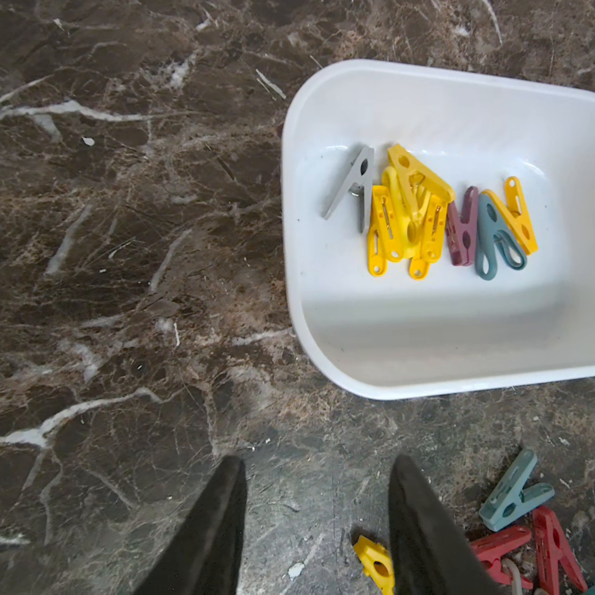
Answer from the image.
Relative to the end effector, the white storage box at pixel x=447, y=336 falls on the right.
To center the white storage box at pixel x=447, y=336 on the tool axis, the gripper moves 9.1 cm to the right and 6.1 cm down.
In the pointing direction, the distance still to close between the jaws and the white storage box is 14.1 cm.
